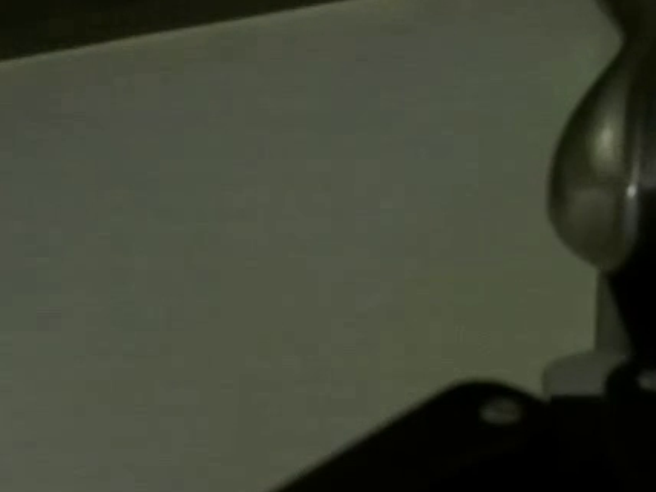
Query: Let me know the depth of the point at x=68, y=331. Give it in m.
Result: It's roughly 0.378 meters from the lens.
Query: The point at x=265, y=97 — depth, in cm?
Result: 36.8 centimeters from the camera.
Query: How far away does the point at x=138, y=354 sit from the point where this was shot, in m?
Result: Roughly 0.366 meters.
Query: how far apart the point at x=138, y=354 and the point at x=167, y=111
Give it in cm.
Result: Somewhere around 8.1 centimeters.
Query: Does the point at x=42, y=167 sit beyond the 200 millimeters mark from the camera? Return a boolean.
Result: true
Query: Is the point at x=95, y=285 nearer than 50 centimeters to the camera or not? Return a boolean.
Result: true
